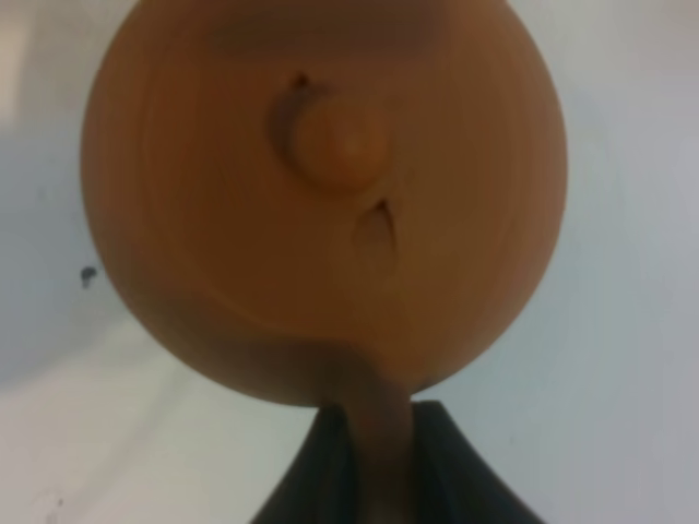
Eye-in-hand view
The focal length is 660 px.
Query: How do the point at (494, 481) and the point at (222, 433) compare, which is closer to the camera?
(A) the point at (222, 433)
(B) the point at (494, 481)
Result: B
Query: How do the point at (680, 395) and the point at (48, 34) compare, which is closer to the camera?
(A) the point at (48, 34)
(B) the point at (680, 395)
Result: A
Query: Depth estimate for the point at (7, 384), please.
(A) 91.2 cm
(B) 42.2 cm
(C) 19.5 cm
Result: C
Query: The point at (72, 231) from the point at (7, 384), distance?
(A) 2.9 cm
(B) 4.8 cm
Result: B
